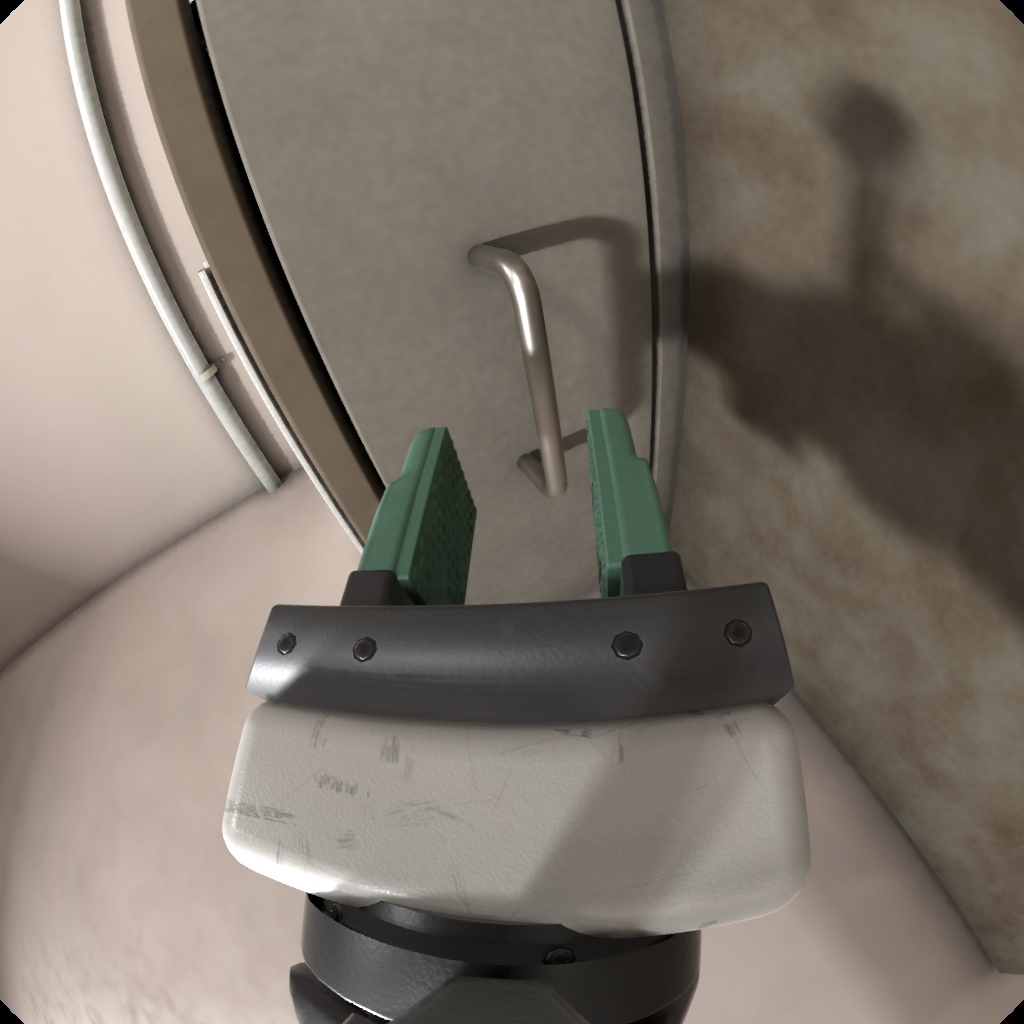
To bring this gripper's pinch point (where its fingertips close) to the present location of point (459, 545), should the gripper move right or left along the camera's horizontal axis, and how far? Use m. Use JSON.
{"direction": "left", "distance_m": 0.019}

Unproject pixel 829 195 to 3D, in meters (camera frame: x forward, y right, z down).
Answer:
(0.094, 0.116, -0.116)

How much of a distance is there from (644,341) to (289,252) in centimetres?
17.7

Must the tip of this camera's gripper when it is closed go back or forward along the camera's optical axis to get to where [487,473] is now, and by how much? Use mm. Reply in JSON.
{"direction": "forward", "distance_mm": 89}

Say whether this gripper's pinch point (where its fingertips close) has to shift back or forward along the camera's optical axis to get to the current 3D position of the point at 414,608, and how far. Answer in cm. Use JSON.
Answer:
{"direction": "back", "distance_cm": 5.9}

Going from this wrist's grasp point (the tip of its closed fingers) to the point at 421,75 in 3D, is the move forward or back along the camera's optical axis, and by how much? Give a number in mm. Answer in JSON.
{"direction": "back", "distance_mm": 41}

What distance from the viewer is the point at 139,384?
1.252ft

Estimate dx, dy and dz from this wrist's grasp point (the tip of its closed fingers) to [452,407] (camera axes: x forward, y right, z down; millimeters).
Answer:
(55, -31, -33)

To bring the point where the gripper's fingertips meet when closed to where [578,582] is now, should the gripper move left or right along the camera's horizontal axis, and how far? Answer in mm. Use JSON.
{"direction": "right", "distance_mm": 48}

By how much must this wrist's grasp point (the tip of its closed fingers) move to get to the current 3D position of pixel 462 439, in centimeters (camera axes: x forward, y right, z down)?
(6.8, -2.8, -2.0)

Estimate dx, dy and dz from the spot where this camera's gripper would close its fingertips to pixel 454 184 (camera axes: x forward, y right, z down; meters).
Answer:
(-0.007, -0.025, -0.106)

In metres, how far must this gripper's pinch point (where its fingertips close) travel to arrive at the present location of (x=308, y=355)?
0.094

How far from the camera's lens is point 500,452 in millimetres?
214

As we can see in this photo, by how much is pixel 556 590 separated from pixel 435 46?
1.093 feet

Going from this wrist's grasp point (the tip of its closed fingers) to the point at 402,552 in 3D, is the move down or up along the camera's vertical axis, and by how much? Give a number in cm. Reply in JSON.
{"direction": "down", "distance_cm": 2.3}

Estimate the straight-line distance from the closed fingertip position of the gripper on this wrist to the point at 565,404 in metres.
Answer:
0.096

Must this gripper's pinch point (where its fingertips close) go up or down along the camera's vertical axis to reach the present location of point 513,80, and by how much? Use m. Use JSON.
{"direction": "up", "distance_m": 0.147}

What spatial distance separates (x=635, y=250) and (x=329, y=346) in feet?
0.479

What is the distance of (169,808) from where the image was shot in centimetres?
25.1

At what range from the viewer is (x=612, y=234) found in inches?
6.40
